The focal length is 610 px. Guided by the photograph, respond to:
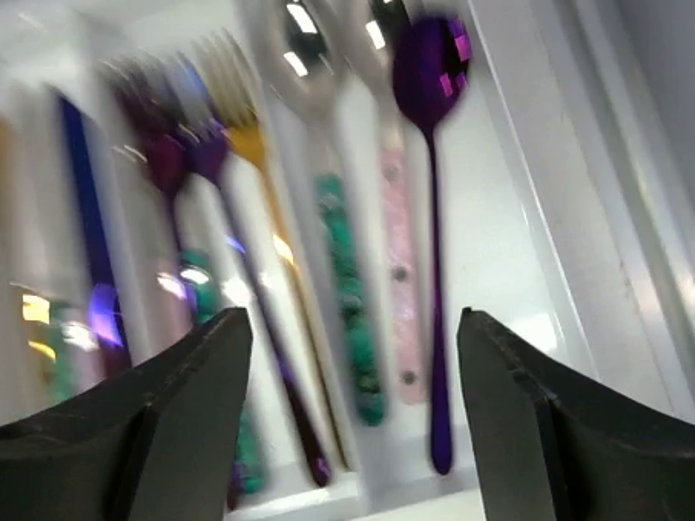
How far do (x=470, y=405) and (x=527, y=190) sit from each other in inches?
6.77

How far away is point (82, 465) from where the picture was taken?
63 mm

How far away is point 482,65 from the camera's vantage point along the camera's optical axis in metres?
0.294

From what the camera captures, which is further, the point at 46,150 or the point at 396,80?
the point at 46,150

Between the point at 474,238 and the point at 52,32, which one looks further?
the point at 52,32

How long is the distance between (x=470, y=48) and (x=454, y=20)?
15 mm

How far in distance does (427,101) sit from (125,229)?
6.38 inches

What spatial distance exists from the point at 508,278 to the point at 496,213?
3.1 cm

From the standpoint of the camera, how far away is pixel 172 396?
0.302ft

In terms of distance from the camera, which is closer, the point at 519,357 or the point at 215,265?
the point at 519,357

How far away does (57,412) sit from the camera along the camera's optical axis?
0.279 ft

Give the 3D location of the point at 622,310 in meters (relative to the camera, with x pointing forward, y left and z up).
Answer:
(0.275, -0.125, -0.023)

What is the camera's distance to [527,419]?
90mm

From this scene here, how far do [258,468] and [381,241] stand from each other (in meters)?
0.120

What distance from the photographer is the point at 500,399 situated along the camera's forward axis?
0.105 metres

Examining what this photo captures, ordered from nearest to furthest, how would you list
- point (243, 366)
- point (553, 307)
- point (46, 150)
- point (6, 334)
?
point (243, 366)
point (553, 307)
point (6, 334)
point (46, 150)

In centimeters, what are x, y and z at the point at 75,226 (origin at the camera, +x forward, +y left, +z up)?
(31.3, 14.1, 1.8)

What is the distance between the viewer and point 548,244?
278mm

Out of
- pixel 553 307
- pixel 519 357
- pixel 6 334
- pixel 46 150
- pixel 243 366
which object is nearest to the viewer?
pixel 519 357

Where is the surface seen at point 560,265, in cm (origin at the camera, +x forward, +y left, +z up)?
(27.6, -9.8, -0.2)

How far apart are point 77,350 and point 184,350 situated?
21.7cm

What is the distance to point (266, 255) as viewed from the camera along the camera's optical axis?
299 millimetres

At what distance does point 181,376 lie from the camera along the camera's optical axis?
99 millimetres
